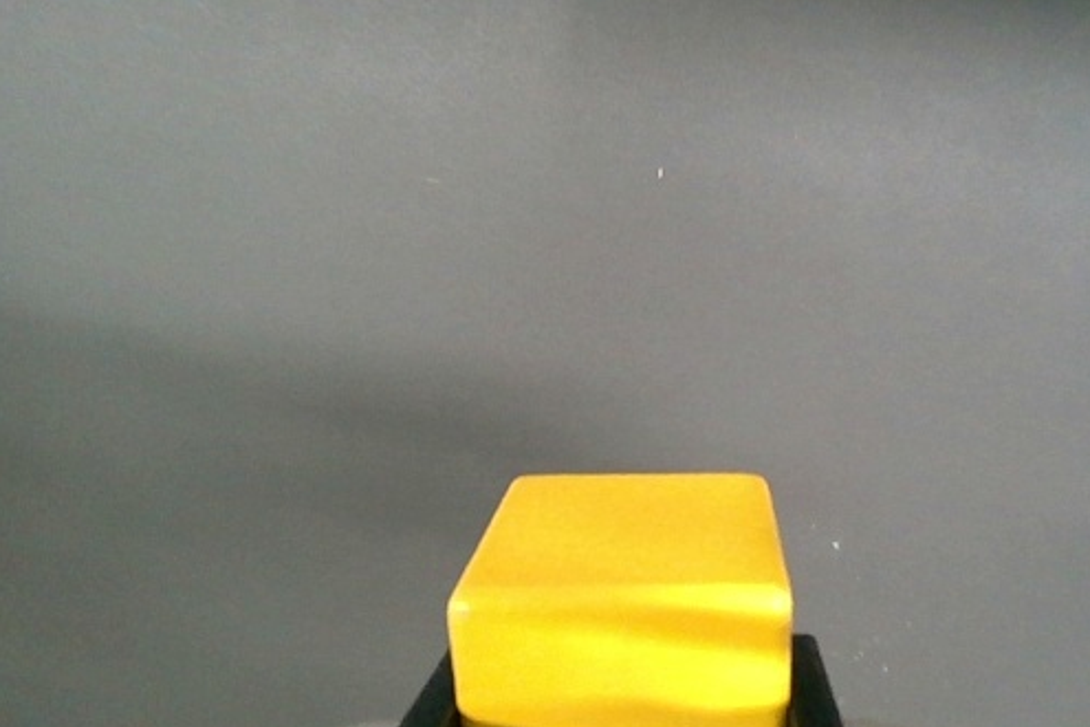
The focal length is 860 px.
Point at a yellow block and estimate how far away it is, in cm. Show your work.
Location: (619, 604)
Edges: (454, 671), (789, 671)
Size in the image = 789 - 454 = 335 px
Real size ≈ 5.1 cm
Depth = focal length × real size / size in the image = 860 × 5.1 / 335 = 13.1 cm
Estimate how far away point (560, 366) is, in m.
0.489
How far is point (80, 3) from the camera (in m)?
0.462
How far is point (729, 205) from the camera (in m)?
0.464
